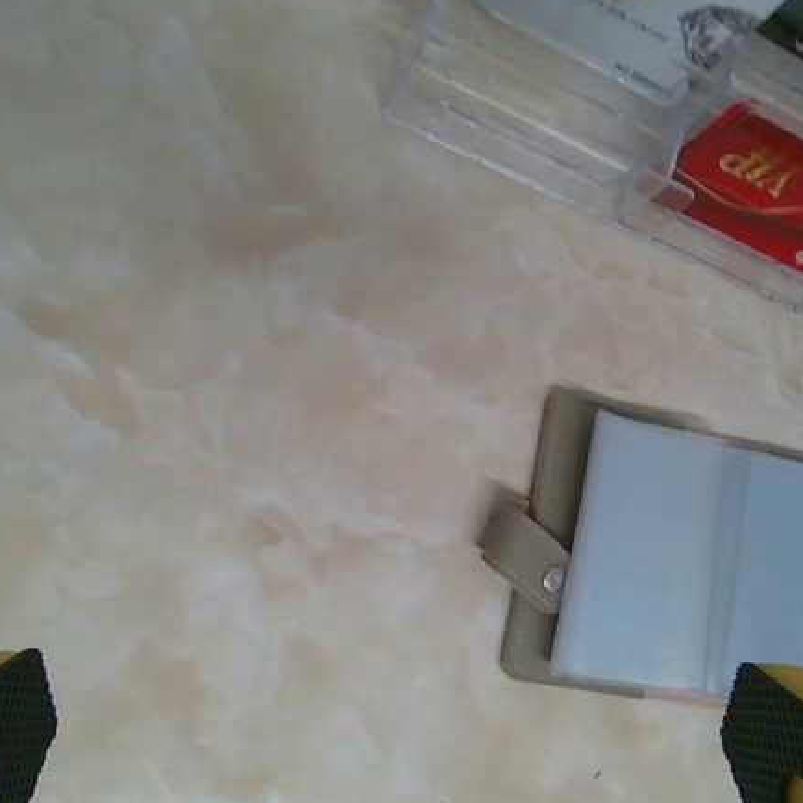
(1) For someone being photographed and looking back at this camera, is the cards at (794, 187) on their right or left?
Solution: left
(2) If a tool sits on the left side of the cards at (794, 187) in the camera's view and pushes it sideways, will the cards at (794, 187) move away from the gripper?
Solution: yes
